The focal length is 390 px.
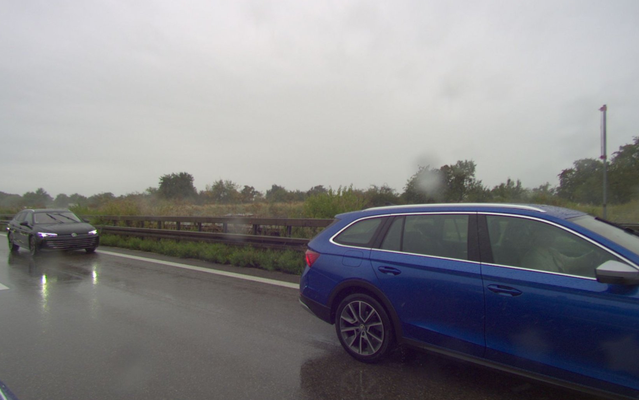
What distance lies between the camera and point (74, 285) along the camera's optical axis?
12.3 m

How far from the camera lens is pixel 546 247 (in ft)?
9.27

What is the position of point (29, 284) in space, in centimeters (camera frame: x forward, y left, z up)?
(762, 584, -165)

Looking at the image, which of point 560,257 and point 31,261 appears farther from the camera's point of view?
point 31,261

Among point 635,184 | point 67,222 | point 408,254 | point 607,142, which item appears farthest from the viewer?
point 635,184

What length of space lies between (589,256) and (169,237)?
39.4 ft

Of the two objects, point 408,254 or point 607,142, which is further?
point 607,142

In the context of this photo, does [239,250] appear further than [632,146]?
No

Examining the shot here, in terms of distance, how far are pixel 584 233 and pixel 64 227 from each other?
13972mm

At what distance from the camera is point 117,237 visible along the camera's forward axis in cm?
1512

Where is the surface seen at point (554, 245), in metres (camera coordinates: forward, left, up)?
(2.87, -1.71, -0.32)

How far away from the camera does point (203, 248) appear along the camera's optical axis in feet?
36.1

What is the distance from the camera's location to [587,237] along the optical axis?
289cm

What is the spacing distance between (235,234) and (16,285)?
18.6ft

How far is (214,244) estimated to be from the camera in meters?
11.2

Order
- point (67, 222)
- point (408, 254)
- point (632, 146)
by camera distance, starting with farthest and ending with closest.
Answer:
1. point (632, 146)
2. point (67, 222)
3. point (408, 254)

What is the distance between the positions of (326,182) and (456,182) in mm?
63136

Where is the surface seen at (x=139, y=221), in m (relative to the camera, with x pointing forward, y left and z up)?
(14.57, 6.85, -0.79)

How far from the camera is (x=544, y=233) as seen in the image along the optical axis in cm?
286

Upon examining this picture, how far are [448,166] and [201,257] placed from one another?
67.3 m

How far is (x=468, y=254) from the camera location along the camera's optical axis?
347 centimetres

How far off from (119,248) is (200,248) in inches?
224

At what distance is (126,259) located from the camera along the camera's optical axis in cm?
1125
